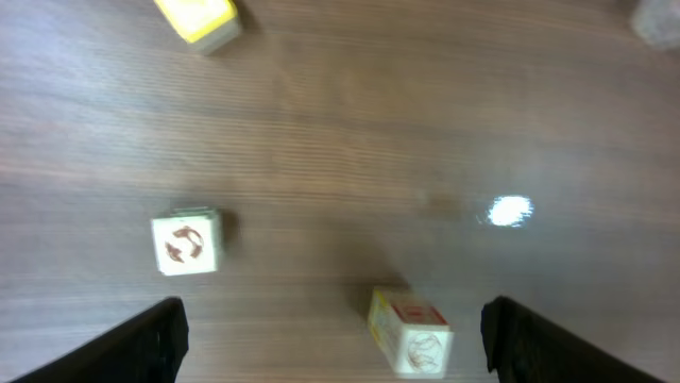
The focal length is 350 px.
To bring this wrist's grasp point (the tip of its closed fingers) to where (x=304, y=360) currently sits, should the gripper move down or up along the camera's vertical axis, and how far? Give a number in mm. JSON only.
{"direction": "down", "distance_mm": 85}

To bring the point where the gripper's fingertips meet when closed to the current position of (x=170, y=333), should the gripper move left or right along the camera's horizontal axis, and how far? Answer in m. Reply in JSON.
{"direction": "left", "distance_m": 0.042}

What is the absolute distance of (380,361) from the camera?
25.5 cm

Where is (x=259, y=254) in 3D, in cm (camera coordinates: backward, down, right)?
(-22.6, 4.1, -5.3)

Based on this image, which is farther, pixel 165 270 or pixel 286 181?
pixel 286 181

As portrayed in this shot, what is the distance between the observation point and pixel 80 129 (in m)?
0.20

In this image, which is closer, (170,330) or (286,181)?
(170,330)

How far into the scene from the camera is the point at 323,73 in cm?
21.5

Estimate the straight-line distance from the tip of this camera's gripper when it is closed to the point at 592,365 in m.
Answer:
0.06

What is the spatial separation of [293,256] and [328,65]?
0.12m

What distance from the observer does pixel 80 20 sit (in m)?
0.19

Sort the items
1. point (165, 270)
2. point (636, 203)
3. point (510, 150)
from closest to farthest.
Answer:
1. point (165, 270)
2. point (510, 150)
3. point (636, 203)

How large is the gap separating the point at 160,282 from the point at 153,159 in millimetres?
78

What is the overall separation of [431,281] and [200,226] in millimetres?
163

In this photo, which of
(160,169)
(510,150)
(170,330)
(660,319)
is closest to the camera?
(170,330)

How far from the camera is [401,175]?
234 millimetres

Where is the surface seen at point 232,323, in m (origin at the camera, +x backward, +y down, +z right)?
(-0.230, 0.088, -0.073)

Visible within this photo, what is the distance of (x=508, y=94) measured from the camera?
238mm

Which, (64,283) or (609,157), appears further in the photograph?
(609,157)

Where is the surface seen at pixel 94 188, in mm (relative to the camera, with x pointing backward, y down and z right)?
(-203, -2, -146)

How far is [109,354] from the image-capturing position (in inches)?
2.53

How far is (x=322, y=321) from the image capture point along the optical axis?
9.51 inches

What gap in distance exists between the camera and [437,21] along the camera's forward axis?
8.74 inches

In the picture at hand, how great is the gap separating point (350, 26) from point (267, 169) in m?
0.10

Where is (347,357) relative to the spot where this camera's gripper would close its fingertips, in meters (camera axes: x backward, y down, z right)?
(-0.154, 0.086, 0.006)

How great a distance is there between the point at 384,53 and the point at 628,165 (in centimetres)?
21.2

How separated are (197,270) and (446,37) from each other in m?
0.21
